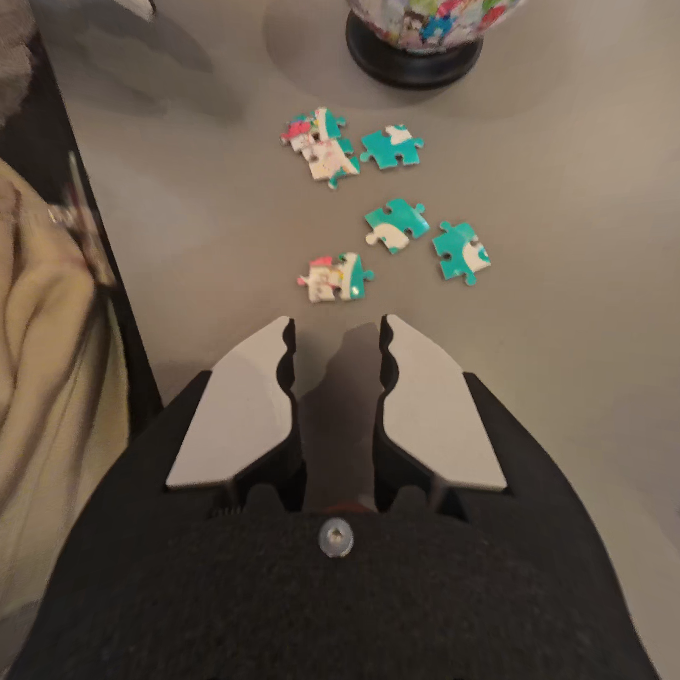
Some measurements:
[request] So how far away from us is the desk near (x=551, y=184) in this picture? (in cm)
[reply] 17.3
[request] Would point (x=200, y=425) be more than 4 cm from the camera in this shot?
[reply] yes
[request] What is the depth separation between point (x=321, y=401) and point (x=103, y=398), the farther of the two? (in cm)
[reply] 5.4
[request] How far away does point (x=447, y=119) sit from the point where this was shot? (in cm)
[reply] 18.1
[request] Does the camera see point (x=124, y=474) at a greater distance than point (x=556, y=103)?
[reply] no
